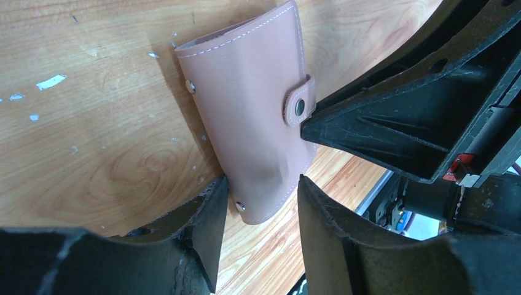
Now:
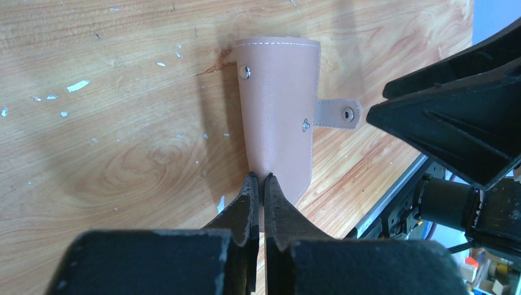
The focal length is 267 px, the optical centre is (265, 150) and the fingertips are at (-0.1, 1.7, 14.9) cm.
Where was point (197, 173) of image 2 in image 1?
[194, 179]
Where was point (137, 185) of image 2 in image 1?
[128, 197]
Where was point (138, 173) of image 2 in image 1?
[128, 183]
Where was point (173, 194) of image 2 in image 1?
[168, 205]
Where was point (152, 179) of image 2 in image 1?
[144, 190]
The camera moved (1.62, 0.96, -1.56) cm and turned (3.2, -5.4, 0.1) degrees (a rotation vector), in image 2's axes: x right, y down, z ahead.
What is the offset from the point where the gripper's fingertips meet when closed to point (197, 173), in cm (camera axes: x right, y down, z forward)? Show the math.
Same point in image 1: (194, 179)
Lens distortion: small
Without the rotation = (194, 179) rotated by (-3.2, 5.4, -0.1) degrees = (220, 194)
Disparity in x = 220 - 197 = 23 px
Pixels from centre = 220 - 265 = -45 px
Depth = (focal length × move right - pixels from centre × move ahead) / disparity = (267 × 1.62 - (-45) × (-1.56)) / 23 = (432.54 - 70.2) / 23 = 362.34 / 23 = 15.8 cm
Right of the camera = (x - centre x) × depth / focal length = (197 - 265) × 15.8 / 267 = -4.0 cm
Down from the camera = (y - centre y) × depth / focal length = (173 - 150) × 15.8 / 267 = 1.4 cm
From the fingertips = (right, down, depth) - fingertips = (-4.0, 1.4, 15.8) - (-0.1, 1.7, 14.9) = (-3.9, -0.3, 0.9) cm
Between the fingers? maybe
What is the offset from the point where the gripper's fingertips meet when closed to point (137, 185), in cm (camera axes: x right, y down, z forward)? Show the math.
Same point in image 1: (128, 197)
Lens distortion: small
Without the rotation = (128, 197) rotated by (-3.2, 5.4, -0.1) degrees = (157, 210)
Disparity in y = 210 - 185 = 25 px
Pixels from centre = 210 - 150 = 60 px
Depth = (focal length × move down - pixels from centre × move ahead) / disparity = (267 × 0.96 - 60 × (-1.56)) / 25 = (256.32 - (-93.6)) / 25 = 349.92 / 25 = 14.0 cm
Right of the camera = (x - centre x) × depth / focal length = (137 - 265) × 14.0 / 267 = -6.7 cm
Down from the camera = (y - centre y) × depth / focal length = (185 - 150) × 14.0 / 267 = 1.8 cm
From the fingertips = (right, down, depth) - fingertips = (-6.7, 1.8, 14.0) - (-0.1, 1.7, 14.9) = (-6.6, 0.1, -0.9) cm
Between the fingers? no
